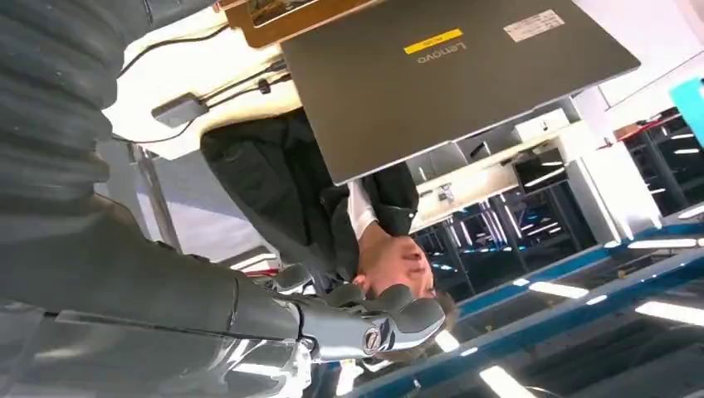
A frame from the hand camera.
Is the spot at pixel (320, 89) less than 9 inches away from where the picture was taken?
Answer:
No
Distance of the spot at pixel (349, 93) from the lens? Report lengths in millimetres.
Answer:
429
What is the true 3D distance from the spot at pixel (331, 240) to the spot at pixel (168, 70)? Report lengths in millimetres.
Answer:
383
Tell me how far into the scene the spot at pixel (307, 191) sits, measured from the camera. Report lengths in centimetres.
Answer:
69
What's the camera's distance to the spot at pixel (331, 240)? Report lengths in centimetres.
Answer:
68
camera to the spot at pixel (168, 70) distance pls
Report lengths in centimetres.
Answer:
47
